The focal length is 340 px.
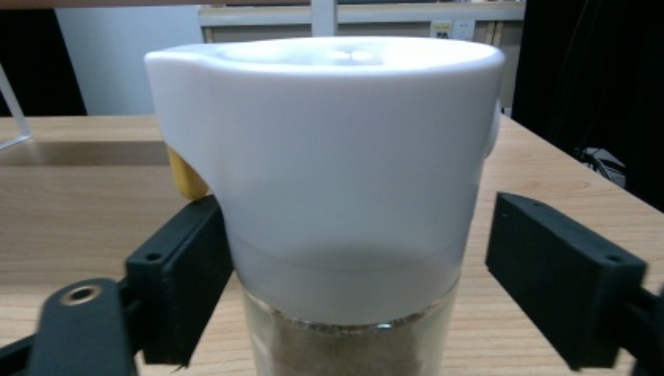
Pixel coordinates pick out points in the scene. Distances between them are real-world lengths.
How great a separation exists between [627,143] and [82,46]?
1.994 metres

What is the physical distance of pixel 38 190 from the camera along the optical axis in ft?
0.902

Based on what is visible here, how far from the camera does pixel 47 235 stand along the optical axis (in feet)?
0.716

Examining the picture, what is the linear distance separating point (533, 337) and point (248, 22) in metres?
1.410

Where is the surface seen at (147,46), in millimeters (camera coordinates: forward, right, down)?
(1352, -733, -566)

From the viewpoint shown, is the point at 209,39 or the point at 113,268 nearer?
the point at 113,268

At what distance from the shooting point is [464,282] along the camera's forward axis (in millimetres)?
172

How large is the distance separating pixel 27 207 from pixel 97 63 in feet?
4.701

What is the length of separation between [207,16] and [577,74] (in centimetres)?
130.1

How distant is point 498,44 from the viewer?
1.343m

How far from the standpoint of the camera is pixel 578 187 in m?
0.262

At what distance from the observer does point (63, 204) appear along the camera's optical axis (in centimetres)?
25.3

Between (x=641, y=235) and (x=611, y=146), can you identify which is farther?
(x=611, y=146)

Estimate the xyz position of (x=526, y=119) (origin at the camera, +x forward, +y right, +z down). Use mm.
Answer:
(1214, 701, -243)

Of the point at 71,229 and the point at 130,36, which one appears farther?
the point at 130,36

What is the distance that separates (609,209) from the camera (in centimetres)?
23.2

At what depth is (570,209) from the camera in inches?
9.17

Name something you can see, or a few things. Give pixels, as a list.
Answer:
- jar (329, 171)
